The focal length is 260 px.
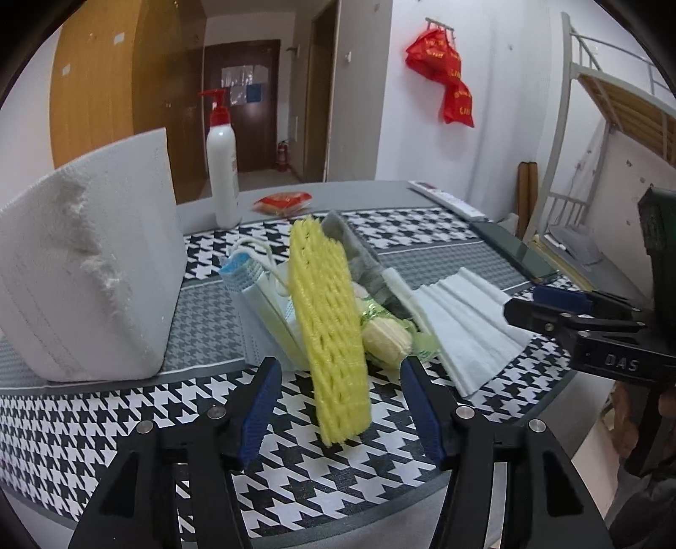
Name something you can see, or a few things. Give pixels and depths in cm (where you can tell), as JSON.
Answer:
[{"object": "red packet", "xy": [280, 202], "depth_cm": 36.6}, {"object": "blue face mask", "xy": [253, 304], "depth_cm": 13.3}, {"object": "pump bottle", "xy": [223, 165], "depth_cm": 28.0}, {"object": "houndstooth tablecloth", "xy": [126, 427]}, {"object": "yellow foam net", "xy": [327, 325]}, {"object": "grey cloth", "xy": [359, 262], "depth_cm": 20.3}]

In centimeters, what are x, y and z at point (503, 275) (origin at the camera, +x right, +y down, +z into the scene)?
(21.6, -2.5, 29.5)

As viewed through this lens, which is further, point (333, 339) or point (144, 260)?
point (144, 260)

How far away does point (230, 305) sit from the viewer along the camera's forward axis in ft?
0.738

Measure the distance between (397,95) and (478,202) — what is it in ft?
3.451

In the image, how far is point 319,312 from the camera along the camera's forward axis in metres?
0.124

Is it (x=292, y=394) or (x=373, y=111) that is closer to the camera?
(x=292, y=394)

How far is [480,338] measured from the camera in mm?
209

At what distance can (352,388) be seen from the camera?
124 millimetres

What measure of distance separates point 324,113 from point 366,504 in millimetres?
2890

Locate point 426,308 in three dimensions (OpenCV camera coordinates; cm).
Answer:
(8.0, 1.4, 23.3)

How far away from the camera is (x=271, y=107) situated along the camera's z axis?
2828 millimetres

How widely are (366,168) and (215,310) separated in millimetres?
1413

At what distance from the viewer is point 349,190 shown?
1.583 ft

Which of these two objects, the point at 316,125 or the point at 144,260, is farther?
the point at 316,125

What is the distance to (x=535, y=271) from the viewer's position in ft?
0.943

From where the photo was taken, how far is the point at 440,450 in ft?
0.205

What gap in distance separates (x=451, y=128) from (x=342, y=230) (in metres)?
1.553
